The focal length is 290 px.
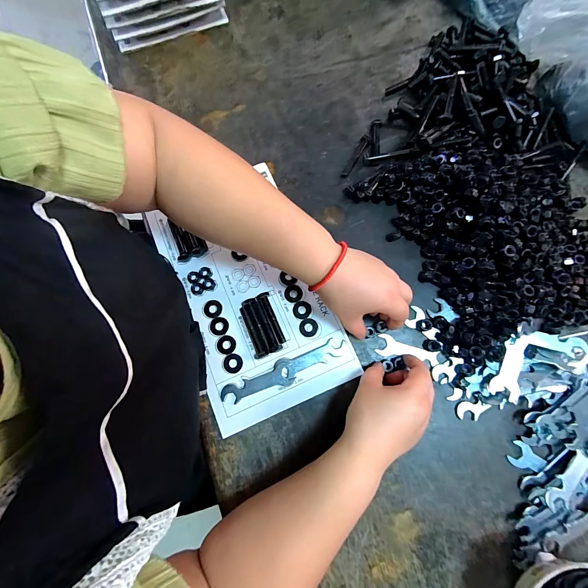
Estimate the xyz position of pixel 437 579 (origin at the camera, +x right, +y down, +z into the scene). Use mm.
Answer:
(157, 313, 314)

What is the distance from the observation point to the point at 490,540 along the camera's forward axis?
1.051 ft

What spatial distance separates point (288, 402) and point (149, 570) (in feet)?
0.617

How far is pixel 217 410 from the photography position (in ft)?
1.156

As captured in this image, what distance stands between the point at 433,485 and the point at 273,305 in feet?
0.949

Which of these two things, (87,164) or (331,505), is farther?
(331,505)

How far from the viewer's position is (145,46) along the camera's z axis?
493 mm

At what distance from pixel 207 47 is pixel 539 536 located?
2.731 ft

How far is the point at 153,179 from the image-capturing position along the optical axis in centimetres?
27.4

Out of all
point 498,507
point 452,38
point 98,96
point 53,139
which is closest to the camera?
point 53,139

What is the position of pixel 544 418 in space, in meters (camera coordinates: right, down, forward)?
(0.294, 0.146, 0.336)

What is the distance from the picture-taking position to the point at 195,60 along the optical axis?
49.0cm

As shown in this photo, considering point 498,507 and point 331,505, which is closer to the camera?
point 331,505

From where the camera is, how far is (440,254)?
38.5 centimetres

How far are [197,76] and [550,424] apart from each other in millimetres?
706

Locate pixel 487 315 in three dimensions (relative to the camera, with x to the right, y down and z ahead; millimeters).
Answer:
(232, 26, 344)

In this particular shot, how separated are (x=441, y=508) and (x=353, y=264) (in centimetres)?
30.1

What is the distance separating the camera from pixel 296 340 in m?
0.375

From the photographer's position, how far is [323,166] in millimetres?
438

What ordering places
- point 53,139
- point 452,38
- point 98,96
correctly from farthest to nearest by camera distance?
point 452,38 → point 98,96 → point 53,139

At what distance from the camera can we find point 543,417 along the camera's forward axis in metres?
0.336

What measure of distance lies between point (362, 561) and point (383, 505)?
62mm
